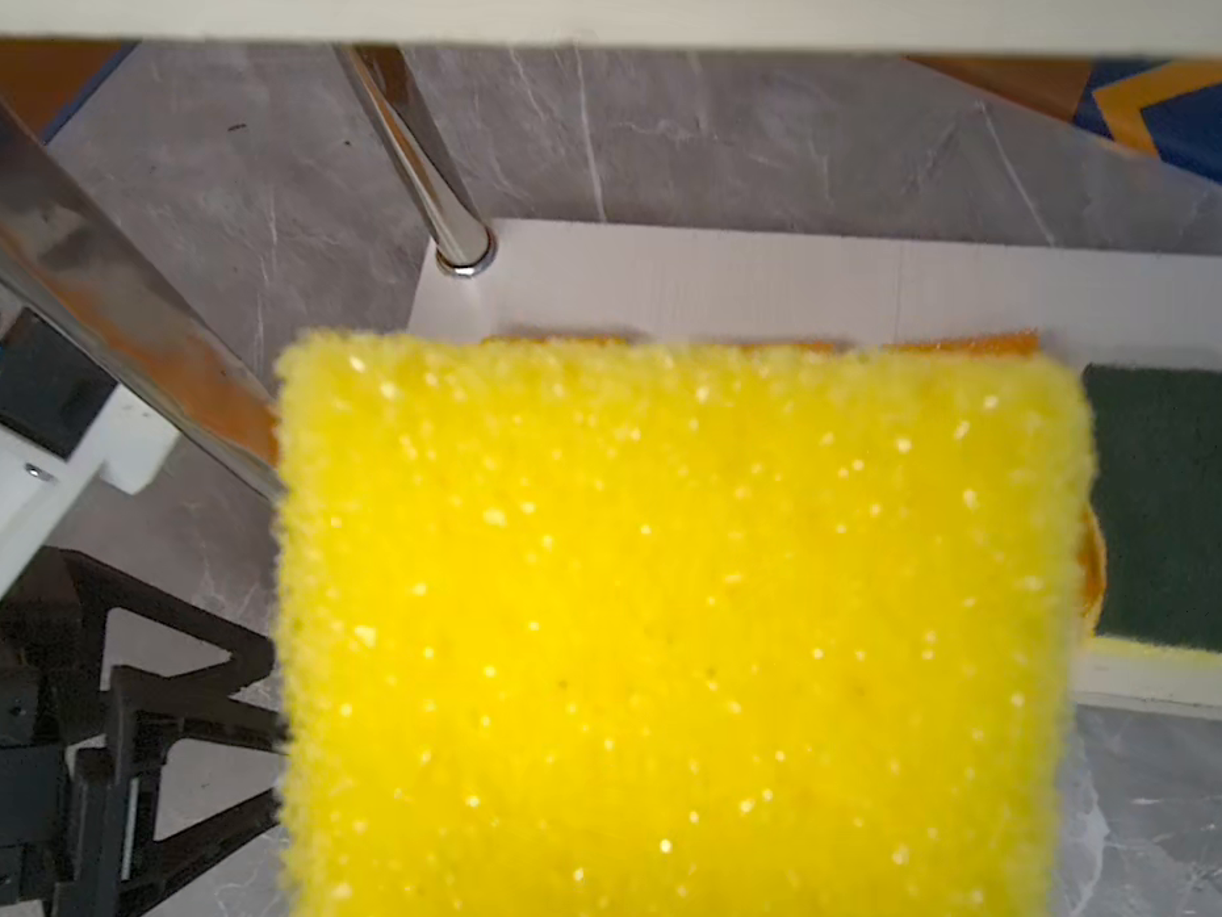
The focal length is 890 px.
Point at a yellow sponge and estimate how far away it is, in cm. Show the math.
Position in the image: (679, 708)
Endpoints: (285, 862), (1052, 867)
Span in the image = √((1052 - 285)² + (867 - 862)²) = 767 px
Actual span ≈ 6.9 cm
Distance = focal length · actual span / span in the image = 890 · 6.9 / 767 = 8.0 cm
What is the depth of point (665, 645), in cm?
7.6
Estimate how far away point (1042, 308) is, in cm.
40.6
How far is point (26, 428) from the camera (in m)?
0.245
